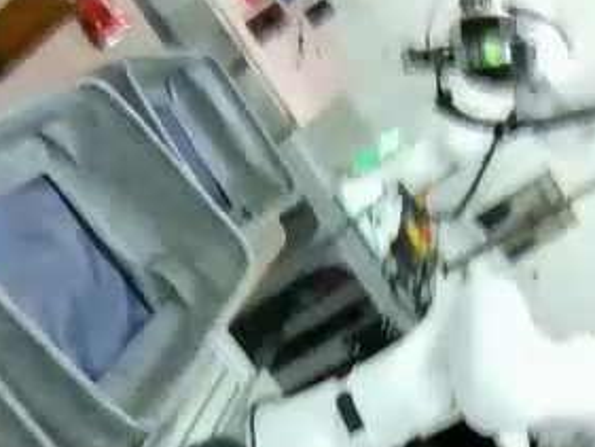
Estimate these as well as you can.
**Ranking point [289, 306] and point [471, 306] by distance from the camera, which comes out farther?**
point [289, 306]

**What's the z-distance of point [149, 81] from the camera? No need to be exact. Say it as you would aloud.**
ninety-three centimetres

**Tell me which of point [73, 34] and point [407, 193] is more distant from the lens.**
point [407, 193]

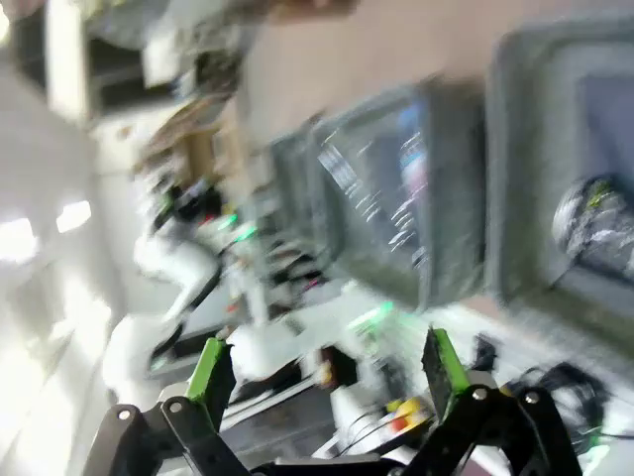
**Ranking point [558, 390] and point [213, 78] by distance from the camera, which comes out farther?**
point [213, 78]

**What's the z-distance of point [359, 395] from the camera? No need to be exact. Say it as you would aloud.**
one hundred nine centimetres

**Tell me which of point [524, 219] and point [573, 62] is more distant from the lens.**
point [524, 219]

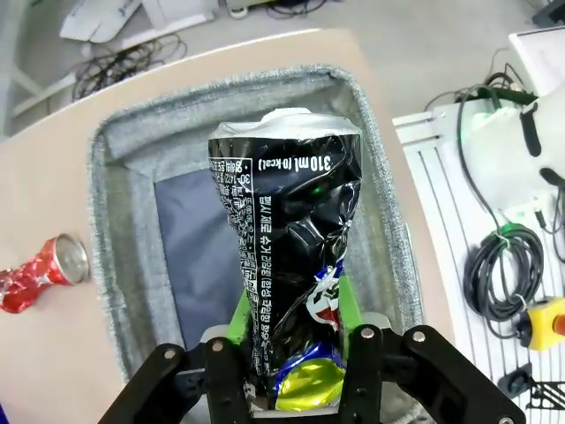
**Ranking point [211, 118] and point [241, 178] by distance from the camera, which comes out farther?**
point [211, 118]

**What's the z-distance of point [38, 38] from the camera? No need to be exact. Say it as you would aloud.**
one hundred thirty centimetres

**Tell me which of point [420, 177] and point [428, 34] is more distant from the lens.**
point [428, 34]

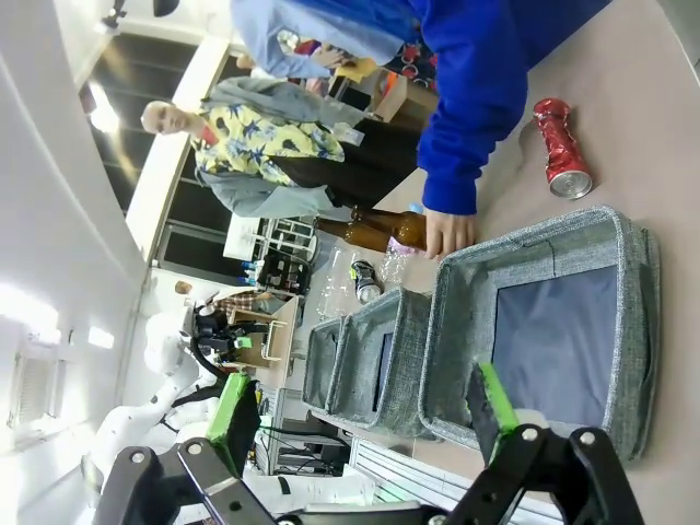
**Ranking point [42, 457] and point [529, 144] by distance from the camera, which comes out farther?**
point [42, 457]

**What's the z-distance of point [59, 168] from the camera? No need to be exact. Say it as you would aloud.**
two hundred thirty-one centimetres

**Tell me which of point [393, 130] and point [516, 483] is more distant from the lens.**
point [393, 130]

